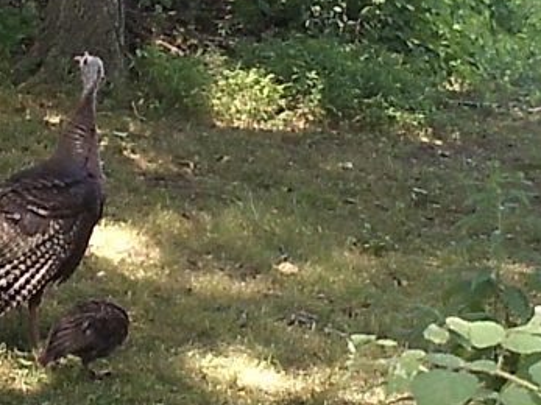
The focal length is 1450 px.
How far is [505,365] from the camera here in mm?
3320

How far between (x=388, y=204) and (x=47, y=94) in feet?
8.68

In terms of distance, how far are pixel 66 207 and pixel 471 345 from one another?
3289 mm

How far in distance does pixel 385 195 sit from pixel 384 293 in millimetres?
1724

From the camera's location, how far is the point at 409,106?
10.5 m

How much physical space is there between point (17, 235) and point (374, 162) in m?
4.00

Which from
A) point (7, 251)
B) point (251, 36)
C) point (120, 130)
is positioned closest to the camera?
point (7, 251)

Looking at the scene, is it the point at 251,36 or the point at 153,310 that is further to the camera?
the point at 251,36

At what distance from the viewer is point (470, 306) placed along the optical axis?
3645mm

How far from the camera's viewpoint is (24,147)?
8.73 metres

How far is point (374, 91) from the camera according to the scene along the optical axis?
34.5ft

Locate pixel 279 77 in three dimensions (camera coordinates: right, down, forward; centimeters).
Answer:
(7, -91, 1046)

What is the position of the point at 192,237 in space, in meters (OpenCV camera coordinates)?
(-0.41, 0.19, 7.66)

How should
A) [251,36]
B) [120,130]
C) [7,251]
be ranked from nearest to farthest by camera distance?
1. [7,251]
2. [120,130]
3. [251,36]

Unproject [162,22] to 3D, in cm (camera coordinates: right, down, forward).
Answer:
(-84, -141, 1124)

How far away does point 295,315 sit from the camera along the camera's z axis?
267 inches

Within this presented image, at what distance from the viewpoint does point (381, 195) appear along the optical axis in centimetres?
878

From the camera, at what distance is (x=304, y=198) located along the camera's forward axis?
8513 mm

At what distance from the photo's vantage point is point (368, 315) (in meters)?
6.80

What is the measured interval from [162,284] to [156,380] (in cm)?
115

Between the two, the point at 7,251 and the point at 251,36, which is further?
the point at 251,36

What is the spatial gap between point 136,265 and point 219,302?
22.2 inches
